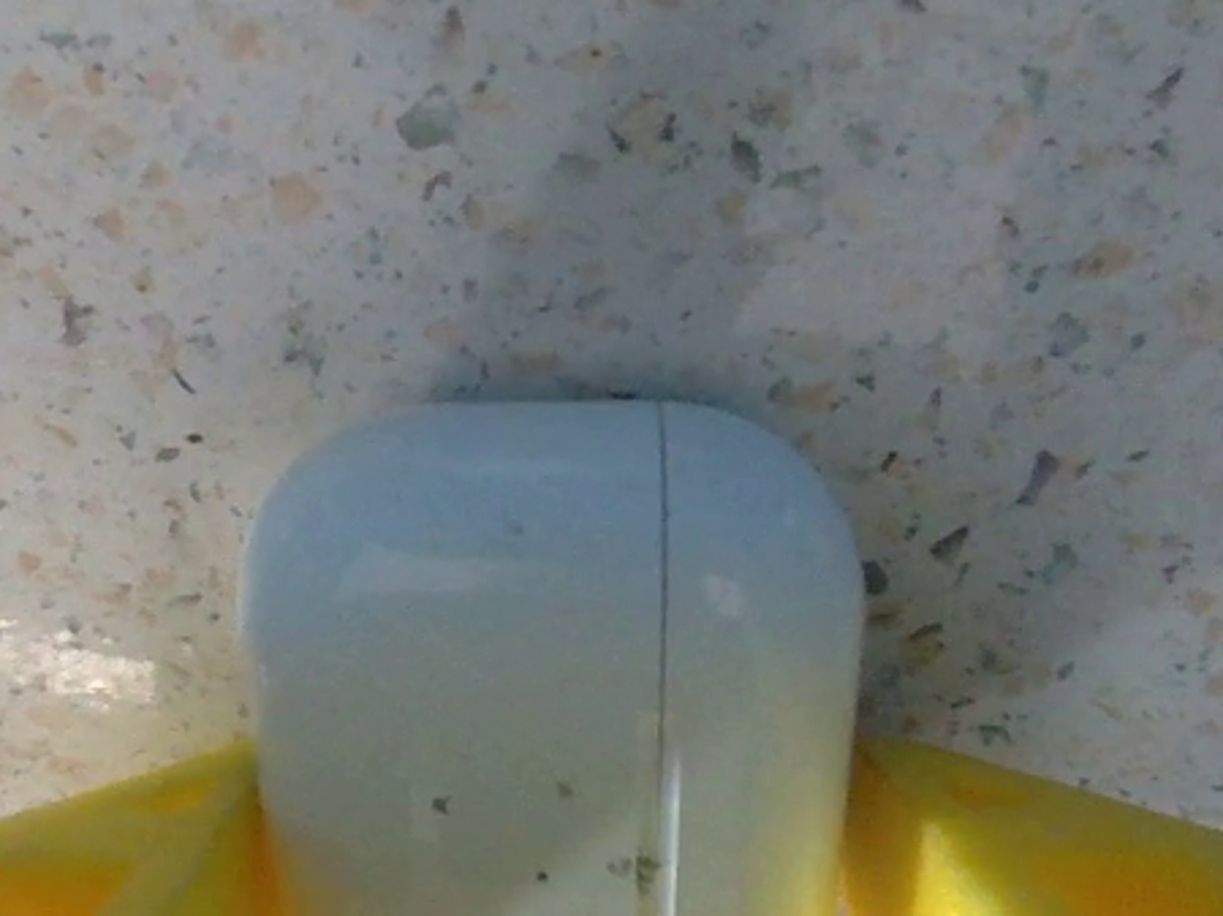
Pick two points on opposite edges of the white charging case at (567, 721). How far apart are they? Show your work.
Real span ≈ 4.1 cm
Endpoints: (256, 721), (852, 721)
Span in pixels = 852 − 256 = 596 px
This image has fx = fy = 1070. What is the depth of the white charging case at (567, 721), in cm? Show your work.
Depth = focal length × real span / span in pixels = 1070 × 4.1 / 596 = 7.4 cm
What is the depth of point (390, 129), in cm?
7.8
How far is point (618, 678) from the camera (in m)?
0.069
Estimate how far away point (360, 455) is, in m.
0.074
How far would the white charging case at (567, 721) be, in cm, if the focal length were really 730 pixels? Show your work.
Depth = focal length × real span / span in pixels = 730 × 4.1 / 596 = 5.0 cm
